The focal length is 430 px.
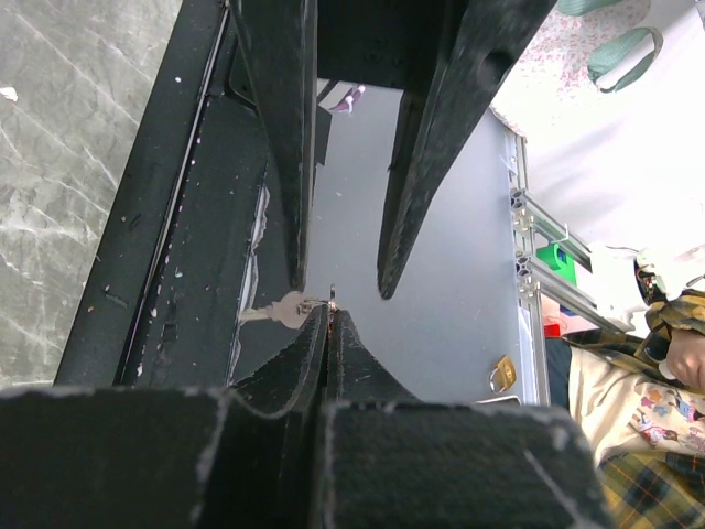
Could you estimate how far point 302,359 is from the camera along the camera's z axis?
3.81 inches

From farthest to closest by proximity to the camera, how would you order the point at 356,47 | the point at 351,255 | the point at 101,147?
the point at 351,255 → the point at 101,147 → the point at 356,47

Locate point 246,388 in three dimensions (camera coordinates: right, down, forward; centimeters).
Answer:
(-2.0, 2.3, 8.1)

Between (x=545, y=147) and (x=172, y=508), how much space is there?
0.933 m

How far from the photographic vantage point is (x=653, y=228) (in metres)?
1.249

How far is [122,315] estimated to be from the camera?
0.908 ft

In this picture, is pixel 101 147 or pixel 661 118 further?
pixel 661 118

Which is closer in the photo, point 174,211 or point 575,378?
point 174,211

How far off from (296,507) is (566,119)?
839 mm

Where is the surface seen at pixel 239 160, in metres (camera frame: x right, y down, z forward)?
(-0.094, -0.090, 0.362)

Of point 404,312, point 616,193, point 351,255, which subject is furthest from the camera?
point 616,193

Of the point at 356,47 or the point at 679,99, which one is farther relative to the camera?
the point at 679,99

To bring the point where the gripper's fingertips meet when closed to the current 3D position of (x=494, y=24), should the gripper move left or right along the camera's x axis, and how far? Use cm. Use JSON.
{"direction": "right", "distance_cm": 3.7}

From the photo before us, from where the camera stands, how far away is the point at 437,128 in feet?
0.362

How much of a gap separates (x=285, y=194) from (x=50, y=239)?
213 mm

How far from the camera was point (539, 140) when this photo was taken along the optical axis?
80.8 centimetres

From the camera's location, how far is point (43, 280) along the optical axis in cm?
25.1

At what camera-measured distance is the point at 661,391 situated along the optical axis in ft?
2.737

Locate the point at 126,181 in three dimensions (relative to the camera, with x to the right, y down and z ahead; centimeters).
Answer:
(-15.6, -6.0, 29.7)

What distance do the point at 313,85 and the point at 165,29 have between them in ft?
1.030

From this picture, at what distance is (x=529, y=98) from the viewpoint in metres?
0.709

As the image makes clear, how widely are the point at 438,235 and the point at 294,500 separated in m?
0.493

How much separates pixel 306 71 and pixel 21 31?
0.284 meters

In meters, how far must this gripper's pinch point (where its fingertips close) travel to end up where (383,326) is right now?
0.288

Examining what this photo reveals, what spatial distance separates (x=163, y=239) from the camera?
1.001 ft

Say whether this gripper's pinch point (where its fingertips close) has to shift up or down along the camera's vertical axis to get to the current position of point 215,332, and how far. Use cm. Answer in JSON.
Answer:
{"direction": "down", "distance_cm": 2.9}

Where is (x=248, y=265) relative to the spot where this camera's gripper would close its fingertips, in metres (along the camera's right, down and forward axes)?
(-0.075, -0.019, 0.192)
